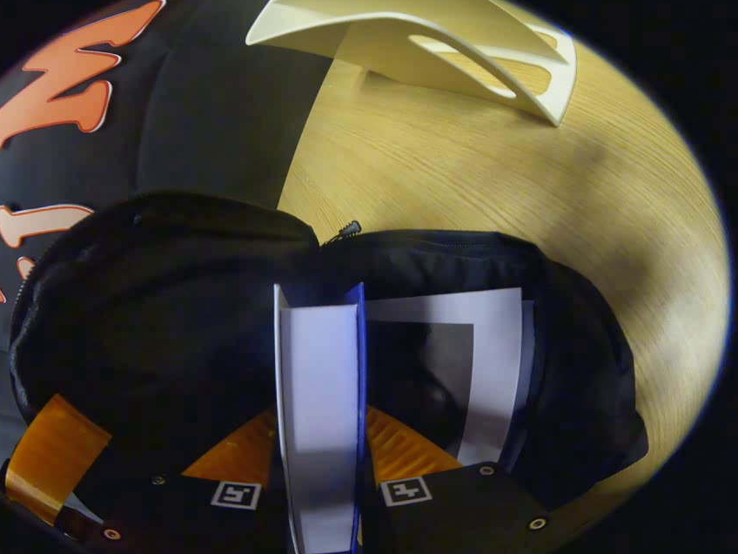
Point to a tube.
This photo doesn't show any tube.
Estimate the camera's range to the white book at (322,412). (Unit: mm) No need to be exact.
98 mm
